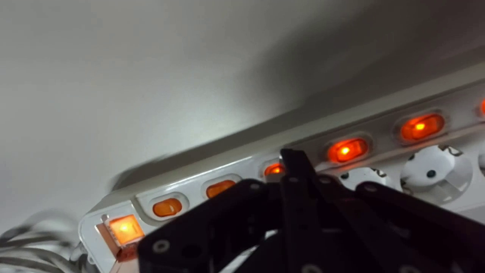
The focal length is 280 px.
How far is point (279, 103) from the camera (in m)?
0.200
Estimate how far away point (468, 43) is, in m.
0.177
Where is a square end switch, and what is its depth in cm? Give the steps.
Pixel: (127, 229)
Endpoints: (119, 217), (131, 243)
Size in the image = √((131 - 119)² + (243 - 217)²) = 29 px
Real size ≈ 2.2 cm
Depth = focal length · real size / size in the image = 280 · 2.2 / 29 = 21.2 cm
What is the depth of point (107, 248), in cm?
20.5
